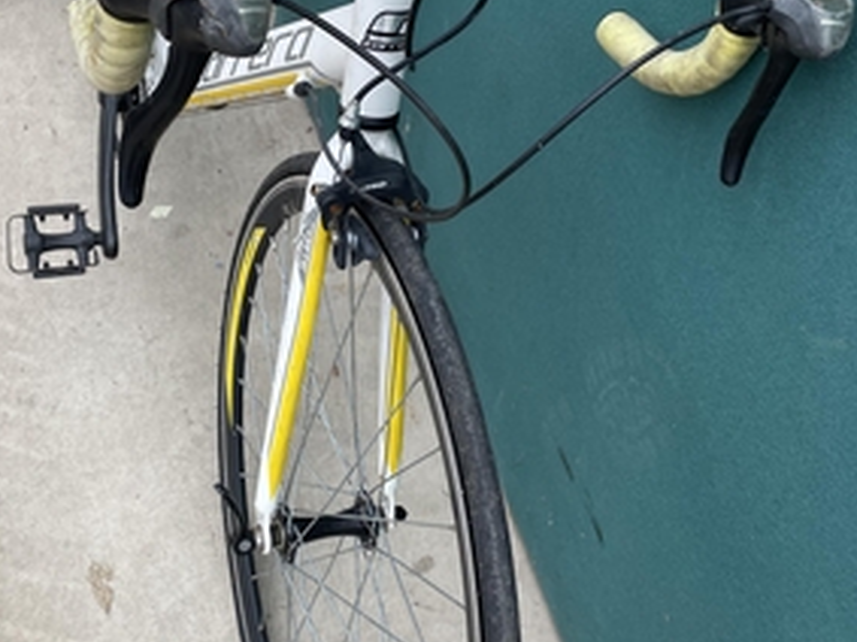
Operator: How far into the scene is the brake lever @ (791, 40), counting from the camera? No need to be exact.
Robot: 1.0 m
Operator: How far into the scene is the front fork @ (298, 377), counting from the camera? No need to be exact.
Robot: 1.3 m
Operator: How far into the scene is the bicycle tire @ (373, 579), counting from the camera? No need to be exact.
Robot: 1.6 m
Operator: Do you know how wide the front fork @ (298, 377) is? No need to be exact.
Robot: 0.1 m
